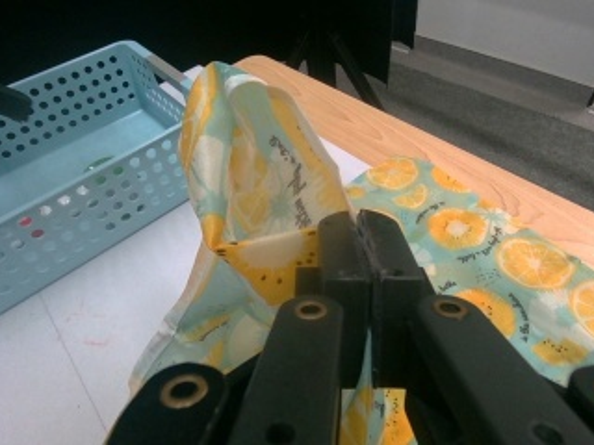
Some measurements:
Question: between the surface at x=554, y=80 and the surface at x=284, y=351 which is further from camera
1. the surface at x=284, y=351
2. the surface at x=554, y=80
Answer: 2. the surface at x=554, y=80

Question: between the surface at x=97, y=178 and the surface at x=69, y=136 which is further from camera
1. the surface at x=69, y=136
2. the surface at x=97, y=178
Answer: 1. the surface at x=69, y=136

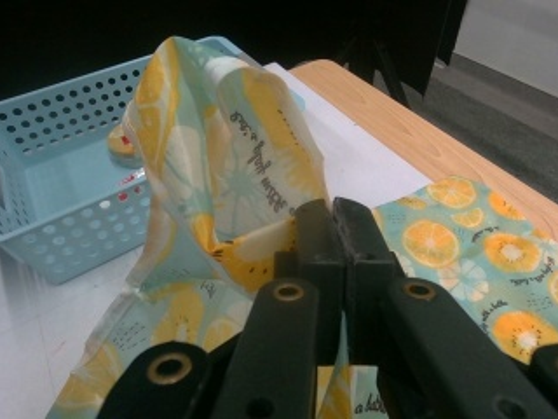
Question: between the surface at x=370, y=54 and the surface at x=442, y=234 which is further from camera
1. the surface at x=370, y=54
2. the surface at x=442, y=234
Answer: 1. the surface at x=370, y=54

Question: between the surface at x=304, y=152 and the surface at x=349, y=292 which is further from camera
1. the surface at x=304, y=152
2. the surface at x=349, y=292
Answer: 1. the surface at x=304, y=152

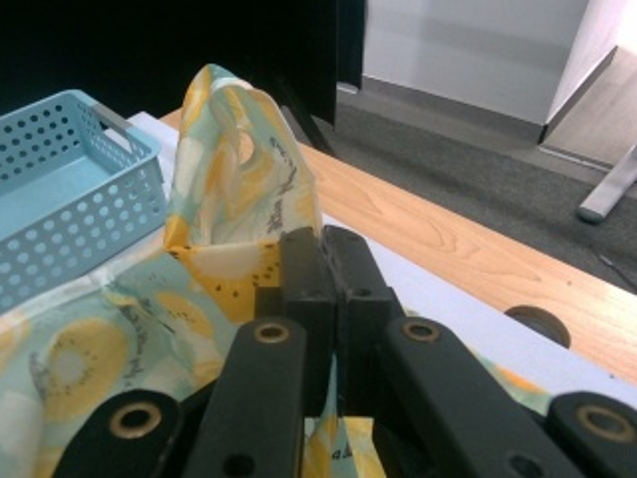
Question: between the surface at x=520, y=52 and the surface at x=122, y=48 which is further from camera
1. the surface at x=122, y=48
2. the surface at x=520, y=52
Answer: 2. the surface at x=520, y=52

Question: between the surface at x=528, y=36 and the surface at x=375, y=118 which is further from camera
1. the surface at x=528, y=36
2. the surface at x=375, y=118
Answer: 2. the surface at x=375, y=118

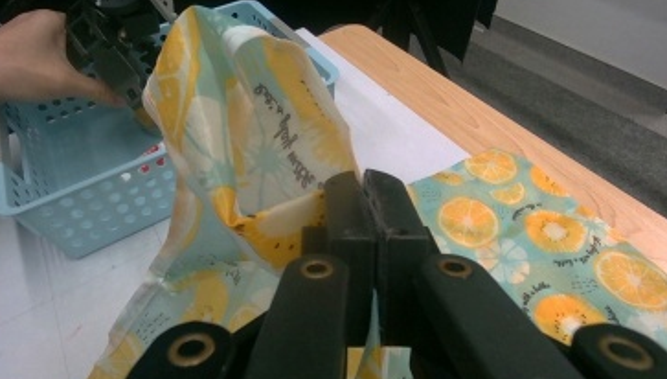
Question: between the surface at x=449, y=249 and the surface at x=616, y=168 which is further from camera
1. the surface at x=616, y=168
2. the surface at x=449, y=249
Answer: 1. the surface at x=616, y=168

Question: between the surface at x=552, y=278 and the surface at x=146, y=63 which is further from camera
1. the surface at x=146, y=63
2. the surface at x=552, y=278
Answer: 1. the surface at x=146, y=63

